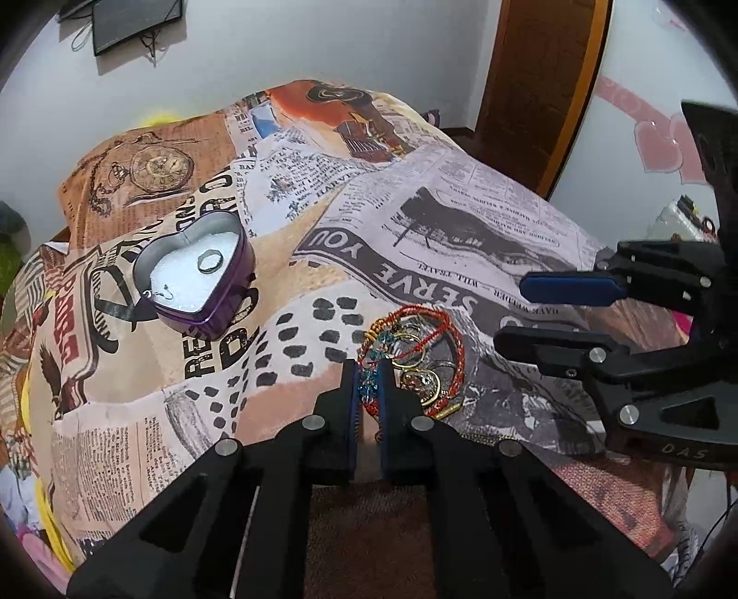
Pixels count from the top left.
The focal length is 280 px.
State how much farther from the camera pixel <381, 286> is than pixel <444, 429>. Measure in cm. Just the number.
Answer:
9.1
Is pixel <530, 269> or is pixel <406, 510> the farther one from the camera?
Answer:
pixel <530, 269>
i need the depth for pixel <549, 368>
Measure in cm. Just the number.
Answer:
9.1
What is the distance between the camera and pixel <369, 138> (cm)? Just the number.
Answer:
44.0
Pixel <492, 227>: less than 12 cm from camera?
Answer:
No.
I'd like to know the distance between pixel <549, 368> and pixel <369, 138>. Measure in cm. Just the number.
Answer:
46.7
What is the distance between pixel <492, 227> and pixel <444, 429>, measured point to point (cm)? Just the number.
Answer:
21.3
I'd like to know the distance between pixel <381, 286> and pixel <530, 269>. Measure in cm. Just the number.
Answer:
11.2
